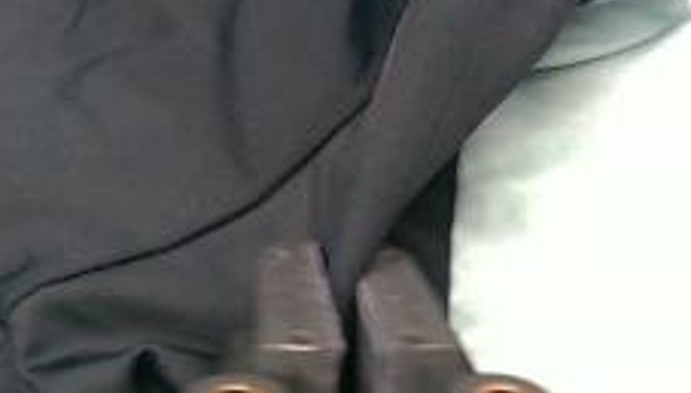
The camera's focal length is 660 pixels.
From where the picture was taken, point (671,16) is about 15.6 cm away.
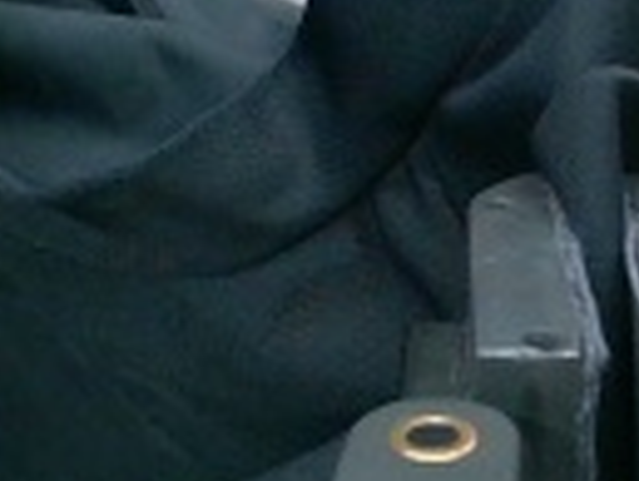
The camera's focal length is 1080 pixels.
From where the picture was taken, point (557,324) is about 8.0 cm away.
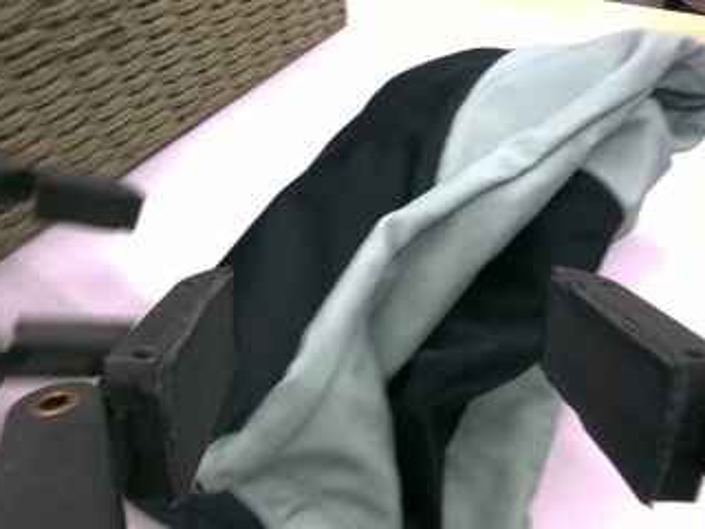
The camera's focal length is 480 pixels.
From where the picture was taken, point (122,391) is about 6.8 cm away.
